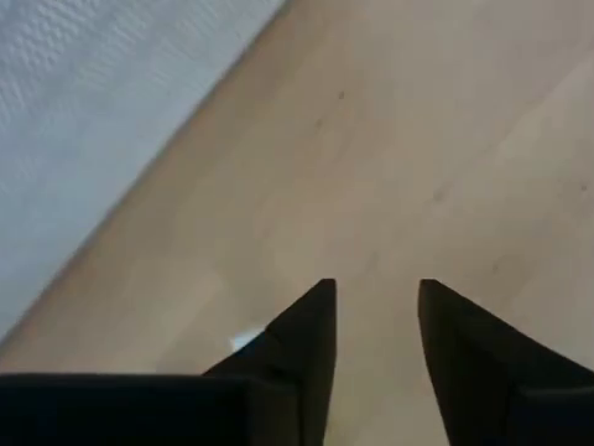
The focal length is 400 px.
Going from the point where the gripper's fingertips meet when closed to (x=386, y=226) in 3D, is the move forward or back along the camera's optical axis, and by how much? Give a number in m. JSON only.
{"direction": "forward", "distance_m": 0.081}

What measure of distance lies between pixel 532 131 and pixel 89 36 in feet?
0.581

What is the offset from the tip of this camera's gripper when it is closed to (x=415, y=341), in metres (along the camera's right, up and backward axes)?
(0.034, -0.036, -0.076)

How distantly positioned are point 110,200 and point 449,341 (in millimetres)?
170

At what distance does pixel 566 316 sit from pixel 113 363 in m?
0.225

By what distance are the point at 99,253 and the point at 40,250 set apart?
0.144 feet

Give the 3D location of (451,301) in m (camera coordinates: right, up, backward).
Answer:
(0.034, -0.018, -0.086)

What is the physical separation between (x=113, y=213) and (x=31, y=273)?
4.3 centimetres

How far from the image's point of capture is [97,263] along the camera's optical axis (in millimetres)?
222

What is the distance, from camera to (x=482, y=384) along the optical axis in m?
0.065

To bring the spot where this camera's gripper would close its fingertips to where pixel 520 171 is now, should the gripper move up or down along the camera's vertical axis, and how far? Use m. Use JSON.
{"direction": "up", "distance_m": 0.044}

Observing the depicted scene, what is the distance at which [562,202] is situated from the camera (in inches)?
6.69

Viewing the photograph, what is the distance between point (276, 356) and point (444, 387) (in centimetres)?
4.2

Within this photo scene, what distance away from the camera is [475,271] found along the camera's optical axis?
0.178 meters

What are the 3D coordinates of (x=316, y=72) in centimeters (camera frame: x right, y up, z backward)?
(1.0, 7.4, -19.8)

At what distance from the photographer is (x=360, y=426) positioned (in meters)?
0.188

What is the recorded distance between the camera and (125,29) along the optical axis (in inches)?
5.31

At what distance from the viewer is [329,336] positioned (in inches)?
3.29

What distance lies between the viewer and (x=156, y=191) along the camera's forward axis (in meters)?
0.215

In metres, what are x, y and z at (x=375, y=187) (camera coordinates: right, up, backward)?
(0.038, 0.017, -0.190)

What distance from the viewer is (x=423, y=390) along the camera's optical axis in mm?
181

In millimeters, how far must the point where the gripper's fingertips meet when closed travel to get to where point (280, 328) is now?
41
